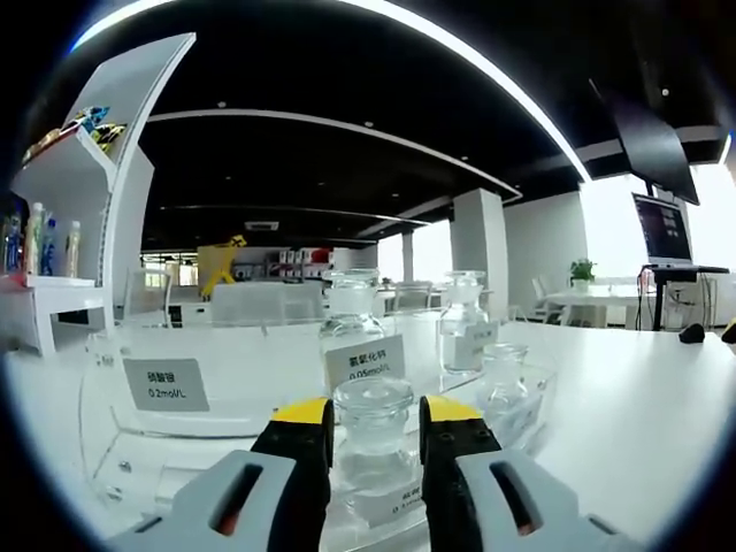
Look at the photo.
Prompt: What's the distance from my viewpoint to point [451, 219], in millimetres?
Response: about 4917 millimetres

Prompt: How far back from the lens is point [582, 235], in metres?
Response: about 3.207 metres

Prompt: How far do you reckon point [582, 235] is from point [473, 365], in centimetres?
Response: about 488.3 centimetres

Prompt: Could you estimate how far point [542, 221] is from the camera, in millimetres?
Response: about 4000 millimetres

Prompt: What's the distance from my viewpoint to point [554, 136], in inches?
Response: about 74.4 inches

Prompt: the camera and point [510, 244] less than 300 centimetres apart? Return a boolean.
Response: false

